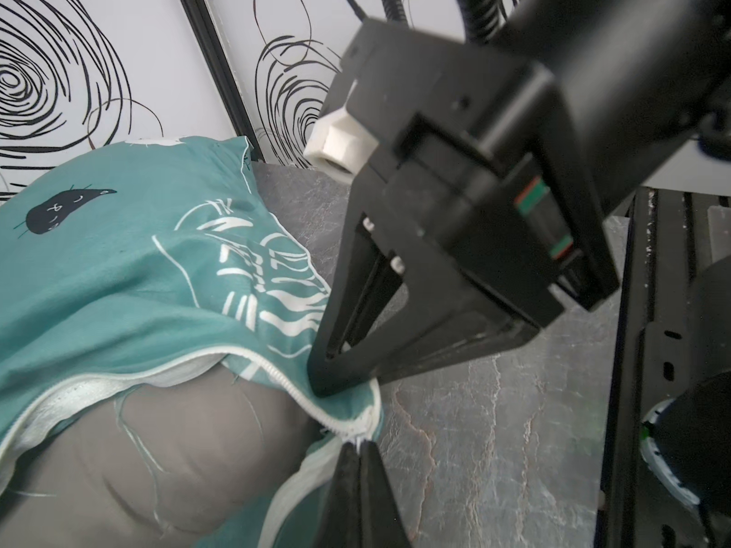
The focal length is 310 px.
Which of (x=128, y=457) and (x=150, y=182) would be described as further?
(x=150, y=182)

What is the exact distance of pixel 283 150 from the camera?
714mm

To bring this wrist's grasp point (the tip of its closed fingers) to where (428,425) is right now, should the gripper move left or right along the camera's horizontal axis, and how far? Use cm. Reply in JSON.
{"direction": "right", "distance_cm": 5.3}

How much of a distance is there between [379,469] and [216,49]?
0.752 metres

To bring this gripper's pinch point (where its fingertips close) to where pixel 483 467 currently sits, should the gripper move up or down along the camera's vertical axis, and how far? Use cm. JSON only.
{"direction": "down", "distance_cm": 8.1}

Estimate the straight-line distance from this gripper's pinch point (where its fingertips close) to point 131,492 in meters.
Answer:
0.089

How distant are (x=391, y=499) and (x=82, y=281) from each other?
179 millimetres

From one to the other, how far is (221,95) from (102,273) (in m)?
0.625

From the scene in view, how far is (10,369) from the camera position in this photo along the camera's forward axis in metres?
0.114

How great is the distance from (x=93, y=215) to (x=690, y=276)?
52.6 cm

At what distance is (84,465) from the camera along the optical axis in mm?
113

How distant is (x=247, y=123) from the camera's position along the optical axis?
0.695 metres

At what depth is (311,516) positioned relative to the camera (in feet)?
0.392

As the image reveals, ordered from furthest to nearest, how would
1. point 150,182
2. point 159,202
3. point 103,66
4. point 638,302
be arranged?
1. point 103,66
2. point 638,302
3. point 150,182
4. point 159,202

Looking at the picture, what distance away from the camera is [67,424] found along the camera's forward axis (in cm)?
11.8

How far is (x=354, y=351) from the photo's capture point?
0.109m

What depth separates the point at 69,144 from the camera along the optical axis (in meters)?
0.474

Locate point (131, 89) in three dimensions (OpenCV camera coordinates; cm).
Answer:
(-40.3, -29.7, 51.9)

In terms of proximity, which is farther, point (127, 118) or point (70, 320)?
point (127, 118)

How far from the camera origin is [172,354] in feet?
0.395

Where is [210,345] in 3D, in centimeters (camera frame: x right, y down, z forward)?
(-6.0, 2.6, 11.7)

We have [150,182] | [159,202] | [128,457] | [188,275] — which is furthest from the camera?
[150,182]

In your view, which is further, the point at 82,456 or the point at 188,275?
the point at 188,275

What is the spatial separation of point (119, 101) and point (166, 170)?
36.7 cm

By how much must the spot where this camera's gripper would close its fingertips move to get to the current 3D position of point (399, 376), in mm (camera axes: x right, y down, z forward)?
(14, -16, 15)

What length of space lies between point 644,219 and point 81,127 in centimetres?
80.1

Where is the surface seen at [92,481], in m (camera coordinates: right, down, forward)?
(-0.102, 0.072, 0.111)
